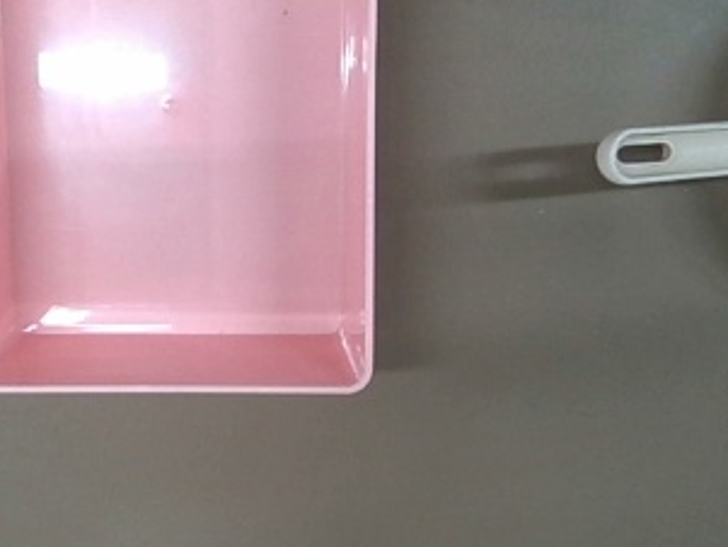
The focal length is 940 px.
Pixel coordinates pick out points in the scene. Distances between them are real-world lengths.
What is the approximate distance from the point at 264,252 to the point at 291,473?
15.2 cm

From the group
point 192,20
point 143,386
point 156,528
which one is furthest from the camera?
point 156,528

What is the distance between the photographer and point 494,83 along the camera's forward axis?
61.1cm

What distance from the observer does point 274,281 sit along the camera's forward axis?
2.019 ft

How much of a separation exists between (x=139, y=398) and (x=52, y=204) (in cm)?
14.2

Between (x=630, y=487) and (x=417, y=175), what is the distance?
25.7 cm

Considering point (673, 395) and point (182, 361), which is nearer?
point (182, 361)

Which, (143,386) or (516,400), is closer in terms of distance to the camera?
(143,386)

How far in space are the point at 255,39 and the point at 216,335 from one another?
0.627 ft

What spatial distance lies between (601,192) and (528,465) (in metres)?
0.188

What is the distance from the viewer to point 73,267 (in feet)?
1.970

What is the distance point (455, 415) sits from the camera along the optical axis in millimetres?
643

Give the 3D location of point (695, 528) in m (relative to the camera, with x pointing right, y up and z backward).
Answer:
(0.221, -0.173, -0.672)

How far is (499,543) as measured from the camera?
66.1 centimetres

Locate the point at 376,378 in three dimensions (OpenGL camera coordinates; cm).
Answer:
(0.6, -7.0, -63.3)

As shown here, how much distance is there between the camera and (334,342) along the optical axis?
604 millimetres

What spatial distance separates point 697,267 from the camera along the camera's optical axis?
64.4 centimetres

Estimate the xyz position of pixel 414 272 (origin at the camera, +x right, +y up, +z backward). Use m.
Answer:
(0.031, 0.001, -0.624)

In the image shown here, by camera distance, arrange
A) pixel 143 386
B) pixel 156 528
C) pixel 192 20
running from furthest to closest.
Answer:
pixel 156 528 > pixel 192 20 > pixel 143 386

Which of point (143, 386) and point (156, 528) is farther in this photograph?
point (156, 528)

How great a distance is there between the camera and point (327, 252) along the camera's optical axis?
0.616m

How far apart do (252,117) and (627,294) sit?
0.886 feet

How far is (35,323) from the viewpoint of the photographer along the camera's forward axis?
1.977 ft
